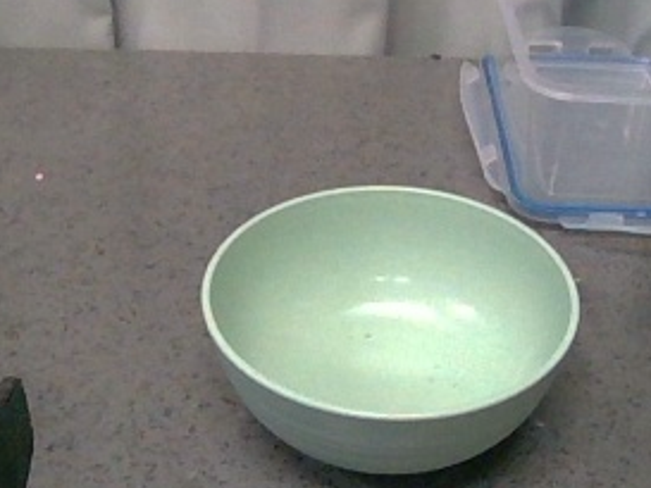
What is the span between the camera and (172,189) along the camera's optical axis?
52.5 cm

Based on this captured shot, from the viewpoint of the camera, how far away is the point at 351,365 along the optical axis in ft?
1.30

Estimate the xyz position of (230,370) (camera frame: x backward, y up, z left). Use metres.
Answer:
(-0.325, -0.043, 0.032)

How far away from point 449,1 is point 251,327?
0.38 metres

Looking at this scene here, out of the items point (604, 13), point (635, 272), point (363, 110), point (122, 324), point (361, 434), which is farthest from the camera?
point (604, 13)

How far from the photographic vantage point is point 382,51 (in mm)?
695

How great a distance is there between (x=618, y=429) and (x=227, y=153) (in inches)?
11.11

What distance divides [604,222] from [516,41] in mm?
106

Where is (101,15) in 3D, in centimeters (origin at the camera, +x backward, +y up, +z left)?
(-67.9, 16.6, 16.2)

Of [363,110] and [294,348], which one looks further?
[363,110]

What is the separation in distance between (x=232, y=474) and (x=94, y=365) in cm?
8.8

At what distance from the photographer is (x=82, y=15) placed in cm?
67.5

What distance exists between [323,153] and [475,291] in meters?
0.18

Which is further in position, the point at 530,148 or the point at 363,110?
the point at 363,110

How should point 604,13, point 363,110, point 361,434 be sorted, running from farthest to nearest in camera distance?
point 604,13 → point 363,110 → point 361,434

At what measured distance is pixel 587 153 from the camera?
474 mm

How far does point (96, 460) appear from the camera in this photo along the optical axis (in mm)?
358

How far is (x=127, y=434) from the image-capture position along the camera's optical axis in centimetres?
37.0

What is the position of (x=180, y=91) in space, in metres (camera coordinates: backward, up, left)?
(-0.627, 0.102, 0.097)

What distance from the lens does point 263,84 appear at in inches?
25.11

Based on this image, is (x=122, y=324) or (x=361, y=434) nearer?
(x=361, y=434)

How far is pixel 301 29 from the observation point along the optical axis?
0.68 m

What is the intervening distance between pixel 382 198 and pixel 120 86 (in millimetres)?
292
